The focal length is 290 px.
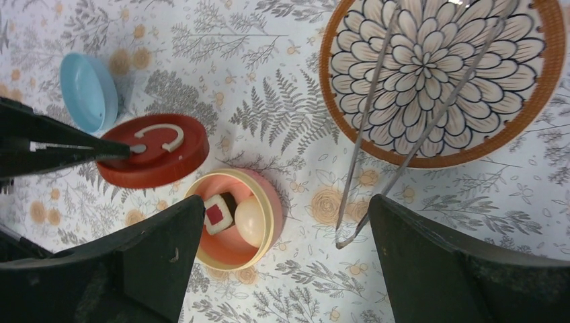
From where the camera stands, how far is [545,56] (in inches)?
9.60

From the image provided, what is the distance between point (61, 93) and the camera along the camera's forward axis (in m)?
0.429

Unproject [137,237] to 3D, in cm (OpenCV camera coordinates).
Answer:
(-4.6, 2.2, 8.9)

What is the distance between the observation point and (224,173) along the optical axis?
1.042 ft

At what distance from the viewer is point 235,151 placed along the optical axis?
0.372 metres

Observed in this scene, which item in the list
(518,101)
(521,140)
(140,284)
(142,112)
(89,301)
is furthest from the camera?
(142,112)

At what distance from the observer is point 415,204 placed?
0.308 m

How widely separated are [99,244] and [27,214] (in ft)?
1.914

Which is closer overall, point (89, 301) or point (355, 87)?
point (89, 301)

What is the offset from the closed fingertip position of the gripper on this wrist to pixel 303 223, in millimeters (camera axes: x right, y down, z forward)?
(20, 52, 198)

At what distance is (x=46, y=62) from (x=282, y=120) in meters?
0.427

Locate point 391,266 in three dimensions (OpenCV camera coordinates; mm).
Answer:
(42, 42, 118)

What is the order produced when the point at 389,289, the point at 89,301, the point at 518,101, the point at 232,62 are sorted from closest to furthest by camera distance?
the point at 89,301 < the point at 389,289 < the point at 518,101 < the point at 232,62

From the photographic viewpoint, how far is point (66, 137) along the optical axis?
0.229 meters

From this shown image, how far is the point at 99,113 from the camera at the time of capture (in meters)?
0.433

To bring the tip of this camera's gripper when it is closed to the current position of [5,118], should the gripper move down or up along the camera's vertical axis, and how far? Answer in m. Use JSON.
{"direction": "up", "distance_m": 0.048}

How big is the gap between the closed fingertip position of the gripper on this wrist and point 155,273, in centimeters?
7.1

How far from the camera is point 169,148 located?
11.84 inches

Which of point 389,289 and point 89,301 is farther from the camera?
point 389,289

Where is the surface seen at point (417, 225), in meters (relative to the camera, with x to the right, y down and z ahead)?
(0.044, 0.021, 0.099)

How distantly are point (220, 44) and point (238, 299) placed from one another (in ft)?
1.092

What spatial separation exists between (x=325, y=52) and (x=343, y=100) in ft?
0.169

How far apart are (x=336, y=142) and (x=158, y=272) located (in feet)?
0.859

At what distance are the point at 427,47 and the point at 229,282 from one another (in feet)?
1.186

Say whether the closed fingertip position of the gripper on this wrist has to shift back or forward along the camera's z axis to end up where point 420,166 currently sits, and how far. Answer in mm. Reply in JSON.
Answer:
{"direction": "forward", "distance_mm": 121}

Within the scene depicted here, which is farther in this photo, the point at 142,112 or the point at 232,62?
the point at 142,112

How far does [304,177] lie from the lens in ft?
1.132
